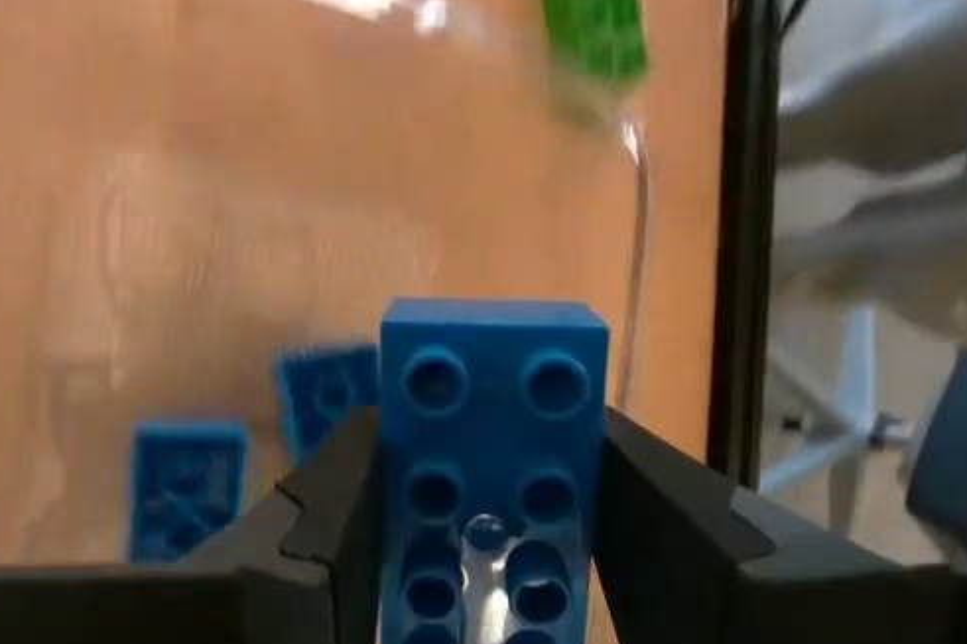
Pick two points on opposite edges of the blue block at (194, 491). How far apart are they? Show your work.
Real span ~ 3.2 cm
Edges: (133, 489), (241, 494)
Apparent span = sqrt((241 - 133)**2 + (494 - 489)**2) = 108 px
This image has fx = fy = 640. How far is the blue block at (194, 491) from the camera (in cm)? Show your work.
Depth = focal length * real span / apparent span = 640 * 3.2 / 108 = 19.0 cm
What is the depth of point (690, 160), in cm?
32.5
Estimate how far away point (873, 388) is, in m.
1.242
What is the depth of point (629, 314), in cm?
30.4
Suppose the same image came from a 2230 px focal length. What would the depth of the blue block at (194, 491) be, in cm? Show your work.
Depth = focal length * real span / apparent span = 2230 * 3.2 / 108 = 66.1 cm
